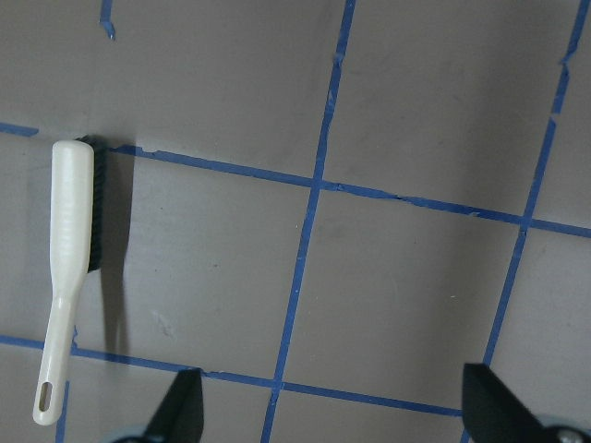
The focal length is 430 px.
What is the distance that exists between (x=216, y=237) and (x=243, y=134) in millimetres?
121

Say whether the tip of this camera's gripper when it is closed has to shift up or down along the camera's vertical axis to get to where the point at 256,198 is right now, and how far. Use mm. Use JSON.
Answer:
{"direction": "up", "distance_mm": 83}

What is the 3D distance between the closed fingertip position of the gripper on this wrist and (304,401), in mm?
381

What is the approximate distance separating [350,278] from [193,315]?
0.611ft

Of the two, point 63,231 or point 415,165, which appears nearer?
point 63,231

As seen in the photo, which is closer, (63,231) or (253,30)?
(63,231)

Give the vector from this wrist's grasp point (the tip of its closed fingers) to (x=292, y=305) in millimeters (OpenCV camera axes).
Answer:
(-18, 39, 338)

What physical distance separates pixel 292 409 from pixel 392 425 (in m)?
0.122

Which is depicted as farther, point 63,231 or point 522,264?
point 522,264

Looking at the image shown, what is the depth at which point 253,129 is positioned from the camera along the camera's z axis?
1.578 ft

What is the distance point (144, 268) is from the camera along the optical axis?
49.1 centimetres

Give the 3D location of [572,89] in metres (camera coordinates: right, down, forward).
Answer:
(0.311, -0.150, 0.483)

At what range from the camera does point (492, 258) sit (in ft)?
1.635

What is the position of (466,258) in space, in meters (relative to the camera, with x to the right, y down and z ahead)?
(0.196, 0.043, 0.498)

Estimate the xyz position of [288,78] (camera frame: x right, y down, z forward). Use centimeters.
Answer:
(-1.0, -15.9, 47.7)

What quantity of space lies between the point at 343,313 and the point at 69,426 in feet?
1.149

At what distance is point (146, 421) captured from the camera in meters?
0.506

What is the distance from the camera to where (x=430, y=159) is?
48.7 centimetres

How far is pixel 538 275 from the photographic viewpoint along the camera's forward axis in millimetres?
501

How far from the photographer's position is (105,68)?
1.547 feet

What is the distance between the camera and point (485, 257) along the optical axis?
0.498m

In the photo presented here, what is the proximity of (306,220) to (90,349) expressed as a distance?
0.291 metres

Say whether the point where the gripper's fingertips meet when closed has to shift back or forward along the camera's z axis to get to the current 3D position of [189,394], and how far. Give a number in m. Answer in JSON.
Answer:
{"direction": "back", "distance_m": 0.031}

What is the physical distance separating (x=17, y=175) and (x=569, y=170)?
62.7 centimetres

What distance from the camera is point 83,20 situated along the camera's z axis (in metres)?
0.467
